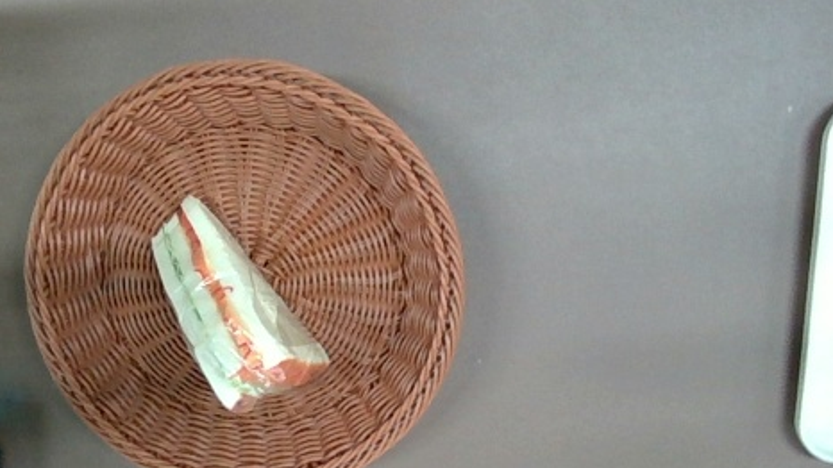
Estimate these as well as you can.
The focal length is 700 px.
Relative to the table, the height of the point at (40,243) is 5 centimeters.
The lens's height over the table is 50 centimeters.
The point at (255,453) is 3 centimeters above the table.
